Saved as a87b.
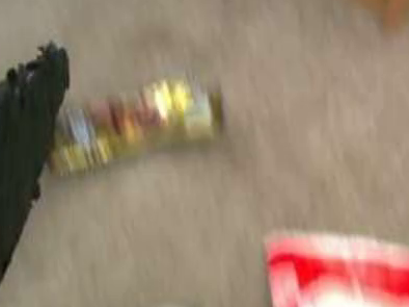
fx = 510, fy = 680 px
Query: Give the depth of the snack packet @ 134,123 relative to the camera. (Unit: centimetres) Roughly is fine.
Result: ~60 centimetres
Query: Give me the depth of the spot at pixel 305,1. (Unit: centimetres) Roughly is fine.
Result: ~70 centimetres
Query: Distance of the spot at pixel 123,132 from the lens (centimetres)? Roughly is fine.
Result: ~59 centimetres
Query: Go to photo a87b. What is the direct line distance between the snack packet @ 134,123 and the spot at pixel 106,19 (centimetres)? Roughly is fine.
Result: ~16 centimetres
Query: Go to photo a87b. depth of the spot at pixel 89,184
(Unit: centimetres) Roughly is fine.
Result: ~57 centimetres
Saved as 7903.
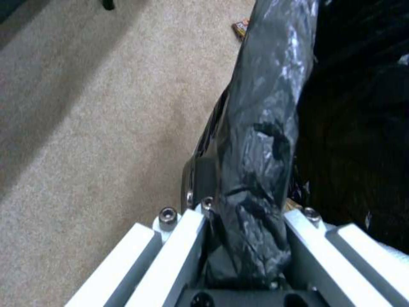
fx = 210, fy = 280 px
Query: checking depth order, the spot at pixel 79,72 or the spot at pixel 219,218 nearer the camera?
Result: The spot at pixel 219,218
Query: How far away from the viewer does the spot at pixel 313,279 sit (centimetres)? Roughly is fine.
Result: ~7 centimetres
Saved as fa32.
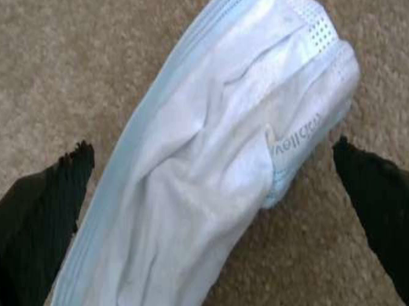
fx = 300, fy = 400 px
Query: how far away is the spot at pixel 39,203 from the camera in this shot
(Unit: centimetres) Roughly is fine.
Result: ~8 centimetres
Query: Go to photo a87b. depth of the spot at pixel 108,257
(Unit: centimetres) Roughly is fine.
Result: ~53 centimetres
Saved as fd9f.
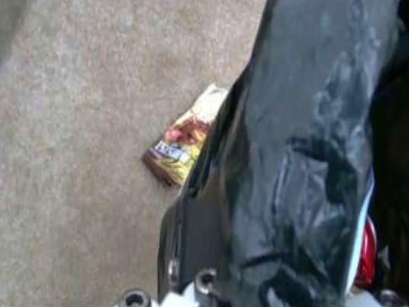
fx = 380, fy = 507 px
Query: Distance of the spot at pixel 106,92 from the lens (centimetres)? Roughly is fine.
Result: ~60 centimetres
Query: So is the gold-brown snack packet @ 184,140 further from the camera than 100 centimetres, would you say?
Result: No
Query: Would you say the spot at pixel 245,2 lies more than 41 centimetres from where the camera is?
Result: Yes
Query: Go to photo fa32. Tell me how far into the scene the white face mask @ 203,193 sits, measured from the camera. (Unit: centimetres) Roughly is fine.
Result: ~12 centimetres
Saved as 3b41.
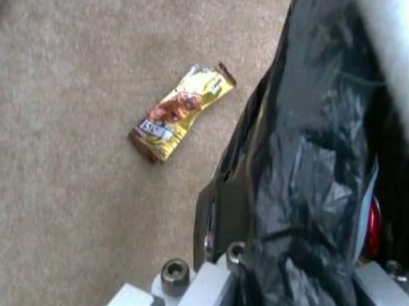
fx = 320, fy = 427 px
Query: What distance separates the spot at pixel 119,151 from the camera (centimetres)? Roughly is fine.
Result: ~53 centimetres
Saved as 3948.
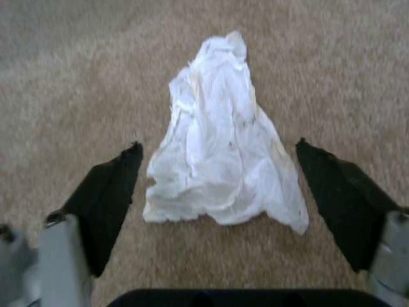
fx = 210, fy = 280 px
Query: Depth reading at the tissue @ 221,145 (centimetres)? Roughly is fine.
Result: ~13 centimetres
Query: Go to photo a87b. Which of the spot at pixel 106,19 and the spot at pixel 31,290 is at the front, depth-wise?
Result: The spot at pixel 31,290
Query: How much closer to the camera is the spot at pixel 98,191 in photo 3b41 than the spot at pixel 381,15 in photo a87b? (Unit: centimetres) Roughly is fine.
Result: 16 centimetres
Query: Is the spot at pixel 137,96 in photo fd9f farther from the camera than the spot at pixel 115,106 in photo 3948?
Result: Yes
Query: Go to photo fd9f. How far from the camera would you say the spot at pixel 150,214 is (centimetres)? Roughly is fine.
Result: ~55 centimetres
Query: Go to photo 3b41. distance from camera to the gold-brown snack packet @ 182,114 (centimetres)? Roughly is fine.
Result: ~57 centimetres
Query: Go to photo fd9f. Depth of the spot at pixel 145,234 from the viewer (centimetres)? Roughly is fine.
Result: ~54 centimetres
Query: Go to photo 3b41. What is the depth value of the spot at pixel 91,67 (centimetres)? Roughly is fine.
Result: ~57 centimetres
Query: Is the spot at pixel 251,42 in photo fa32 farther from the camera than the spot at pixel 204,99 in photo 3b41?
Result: No
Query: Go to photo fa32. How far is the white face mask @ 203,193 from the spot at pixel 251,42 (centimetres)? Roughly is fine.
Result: ~5 centimetres
